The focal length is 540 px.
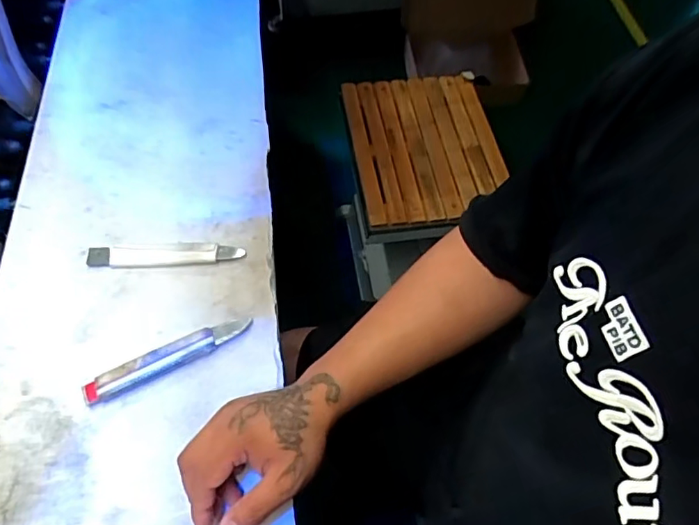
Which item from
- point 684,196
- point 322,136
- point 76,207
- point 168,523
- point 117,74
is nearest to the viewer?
point 684,196

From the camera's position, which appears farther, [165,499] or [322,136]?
[322,136]

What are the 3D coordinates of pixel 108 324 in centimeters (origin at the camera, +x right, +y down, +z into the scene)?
(-24.9, 6.4, 56.4)

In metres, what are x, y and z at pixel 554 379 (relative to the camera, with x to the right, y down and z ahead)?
(0.121, 0.069, 0.321)

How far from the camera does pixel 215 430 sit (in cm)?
44.2

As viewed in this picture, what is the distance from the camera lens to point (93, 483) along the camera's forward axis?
482 mm

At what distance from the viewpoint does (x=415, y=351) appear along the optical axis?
18.90 inches

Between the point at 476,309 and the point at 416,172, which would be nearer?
the point at 476,309

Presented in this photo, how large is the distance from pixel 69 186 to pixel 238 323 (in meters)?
0.283

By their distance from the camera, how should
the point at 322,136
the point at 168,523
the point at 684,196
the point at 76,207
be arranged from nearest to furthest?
the point at 684,196 → the point at 168,523 → the point at 76,207 → the point at 322,136

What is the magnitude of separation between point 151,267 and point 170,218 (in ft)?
0.214

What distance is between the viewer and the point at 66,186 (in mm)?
649

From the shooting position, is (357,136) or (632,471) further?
(357,136)

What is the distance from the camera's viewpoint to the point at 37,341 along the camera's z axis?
54.8 centimetres

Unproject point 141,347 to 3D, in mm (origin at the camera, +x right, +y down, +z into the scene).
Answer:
(-212, 87, 556)

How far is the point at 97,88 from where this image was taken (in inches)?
29.51

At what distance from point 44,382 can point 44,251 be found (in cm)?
15.3

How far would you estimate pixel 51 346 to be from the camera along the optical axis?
547mm

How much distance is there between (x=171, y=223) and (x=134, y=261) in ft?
0.194

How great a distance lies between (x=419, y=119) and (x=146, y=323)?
705mm

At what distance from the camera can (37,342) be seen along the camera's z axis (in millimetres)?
546

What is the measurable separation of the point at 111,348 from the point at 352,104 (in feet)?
2.282

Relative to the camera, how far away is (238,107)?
742 mm
